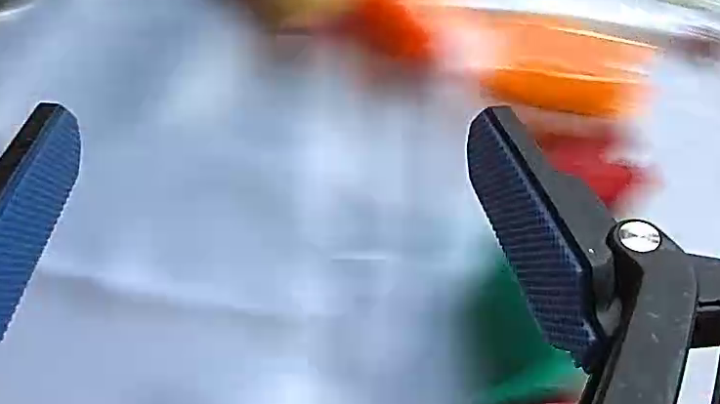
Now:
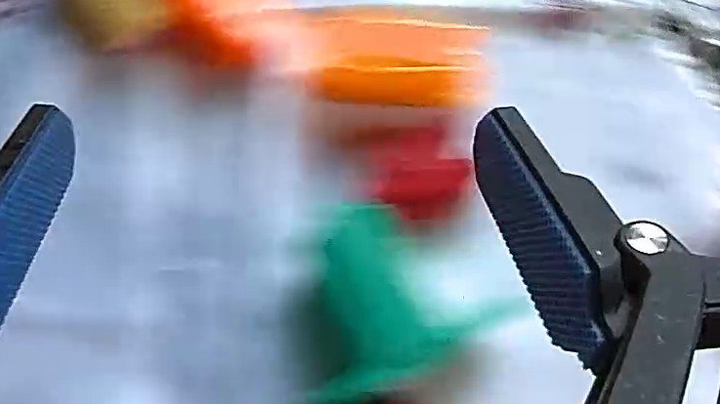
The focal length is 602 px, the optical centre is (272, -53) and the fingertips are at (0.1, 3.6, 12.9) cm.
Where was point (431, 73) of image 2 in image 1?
[598, 84]
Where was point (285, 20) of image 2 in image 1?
[467, 18]
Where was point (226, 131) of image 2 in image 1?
[403, 123]
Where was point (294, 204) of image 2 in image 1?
[470, 202]
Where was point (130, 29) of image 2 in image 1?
[312, 9]
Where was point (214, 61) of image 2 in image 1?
[395, 52]
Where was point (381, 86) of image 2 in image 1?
[552, 92]
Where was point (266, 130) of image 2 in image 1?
[443, 126]
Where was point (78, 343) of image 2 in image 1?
[232, 333]
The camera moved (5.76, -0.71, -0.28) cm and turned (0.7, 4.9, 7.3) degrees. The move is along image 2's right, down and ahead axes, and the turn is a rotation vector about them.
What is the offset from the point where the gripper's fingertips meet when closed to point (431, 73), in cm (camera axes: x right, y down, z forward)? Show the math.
Match in image 1: (598, 84)
Lens distortion: too large to triangulate
Depth by eye ≈ 21.5 cm
Right of the camera ≈ 5.9 cm
Down from the camera ≈ 4.7 cm
From the fingertips = (right, down, depth) - fingertips = (5.9, 4.7, 21.5) - (0.1, 3.6, 12.9) = (5.8, 1.1, 8.6) cm
Is that point where the fingertips would close? no
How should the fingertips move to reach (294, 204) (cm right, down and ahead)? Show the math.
Match in image 1: (470, 202)
Lens distortion: too large to triangulate
Depth by eye ≈ 20.3 cm
Right of the camera ≈ 0.8 cm
Down from the camera ≈ 9.3 cm
From the fingertips = (right, down, depth) - fingertips = (0.8, 9.3, 20.3) - (0.1, 3.6, 12.9) = (0.7, 5.7, 7.4) cm
Is that point where the fingertips would close? no
